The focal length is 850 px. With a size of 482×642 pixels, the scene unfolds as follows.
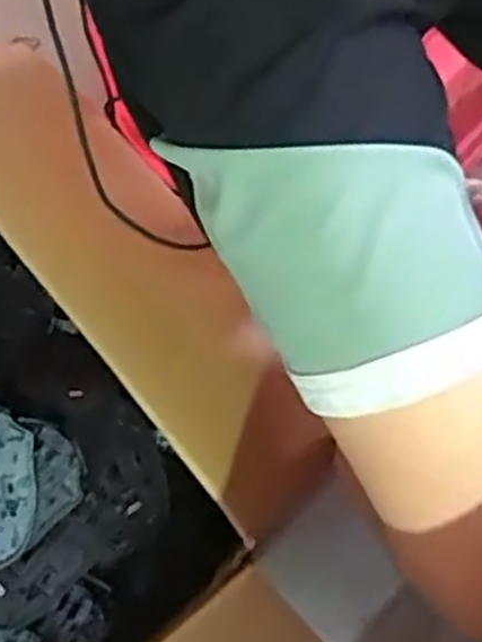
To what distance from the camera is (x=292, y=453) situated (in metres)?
0.697

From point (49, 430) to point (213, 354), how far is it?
16.3 cm

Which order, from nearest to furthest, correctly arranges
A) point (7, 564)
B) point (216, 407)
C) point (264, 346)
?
point (7, 564)
point (216, 407)
point (264, 346)

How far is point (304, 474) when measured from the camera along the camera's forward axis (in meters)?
0.692

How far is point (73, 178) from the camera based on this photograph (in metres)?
0.723

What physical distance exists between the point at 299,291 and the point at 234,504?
0.827 feet

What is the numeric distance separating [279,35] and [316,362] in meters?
0.170

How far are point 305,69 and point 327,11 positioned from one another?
3.3cm

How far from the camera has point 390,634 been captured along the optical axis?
1.004 metres

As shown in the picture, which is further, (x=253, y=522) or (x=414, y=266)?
(x=253, y=522)

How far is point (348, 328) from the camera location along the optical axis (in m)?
0.429

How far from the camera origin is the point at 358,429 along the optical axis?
18.46 inches

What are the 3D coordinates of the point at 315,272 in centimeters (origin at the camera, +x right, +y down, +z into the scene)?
(3.7, -2.5, 43.2)

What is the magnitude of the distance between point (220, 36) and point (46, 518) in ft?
1.148

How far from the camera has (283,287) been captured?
17.15 inches

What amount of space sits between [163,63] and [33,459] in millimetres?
287

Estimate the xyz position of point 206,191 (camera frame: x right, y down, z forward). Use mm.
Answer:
(-20, -73, 474)

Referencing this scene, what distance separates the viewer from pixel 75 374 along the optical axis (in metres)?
0.653

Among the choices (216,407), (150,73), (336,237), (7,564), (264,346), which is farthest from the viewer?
(264,346)

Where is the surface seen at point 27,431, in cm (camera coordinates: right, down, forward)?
(-14.6, 7.6, 58.4)

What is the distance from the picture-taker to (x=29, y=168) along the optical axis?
0.709 m

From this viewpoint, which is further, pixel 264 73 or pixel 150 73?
pixel 150 73

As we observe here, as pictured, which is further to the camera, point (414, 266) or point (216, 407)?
point (216, 407)
